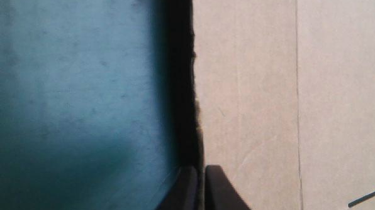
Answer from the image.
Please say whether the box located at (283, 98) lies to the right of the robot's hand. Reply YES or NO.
YES
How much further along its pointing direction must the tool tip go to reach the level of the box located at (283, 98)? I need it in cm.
I'd say 10.7cm.
